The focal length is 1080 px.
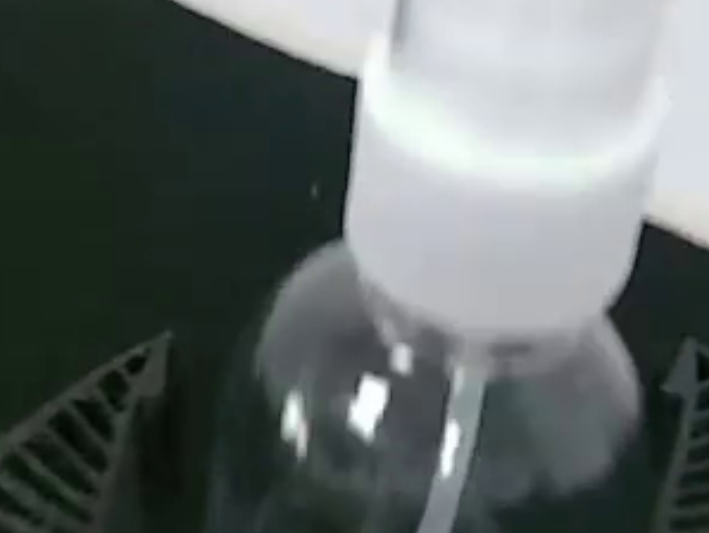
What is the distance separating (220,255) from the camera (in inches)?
9.54

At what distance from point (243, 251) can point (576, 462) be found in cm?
14.3

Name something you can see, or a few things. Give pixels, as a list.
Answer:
- capped bottle (453, 500)

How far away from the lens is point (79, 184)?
252 mm

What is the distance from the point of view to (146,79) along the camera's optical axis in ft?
0.919

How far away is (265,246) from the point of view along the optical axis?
247 mm

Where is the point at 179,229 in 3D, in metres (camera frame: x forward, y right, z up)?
(0.247, -0.040, 0.008)

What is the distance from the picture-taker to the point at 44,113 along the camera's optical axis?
0.266 metres

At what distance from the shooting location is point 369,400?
10.9 cm

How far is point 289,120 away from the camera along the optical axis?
0.278 m

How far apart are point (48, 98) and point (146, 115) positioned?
0.025 meters

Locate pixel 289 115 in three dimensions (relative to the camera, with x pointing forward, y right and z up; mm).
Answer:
(278, -17, 39)

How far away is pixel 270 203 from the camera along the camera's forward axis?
0.840 ft
